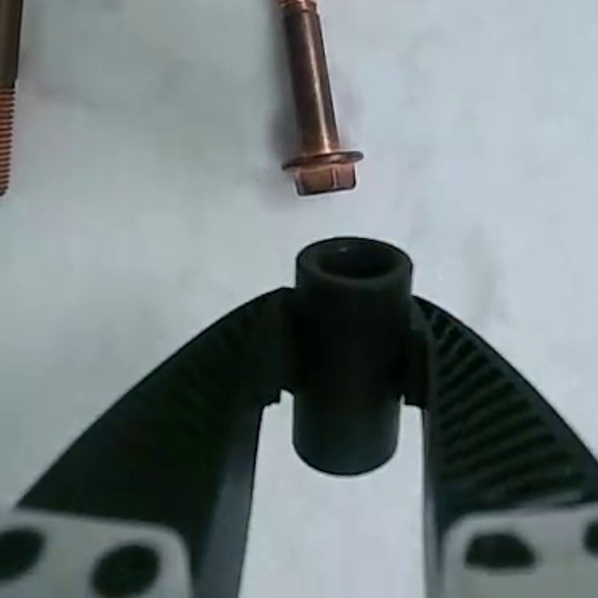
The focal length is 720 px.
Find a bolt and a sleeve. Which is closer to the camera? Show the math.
Bolt: pixel (306, 50), depth ≈ 18.1 cm
Sleeve: pixel (352, 365), depth ≈ 12.6 cm
Compare the depths: 12.6 < 18.1
Closer to the camera: sleeve
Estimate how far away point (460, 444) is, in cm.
9.5
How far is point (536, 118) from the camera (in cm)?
19.6
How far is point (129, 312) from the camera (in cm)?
19.1
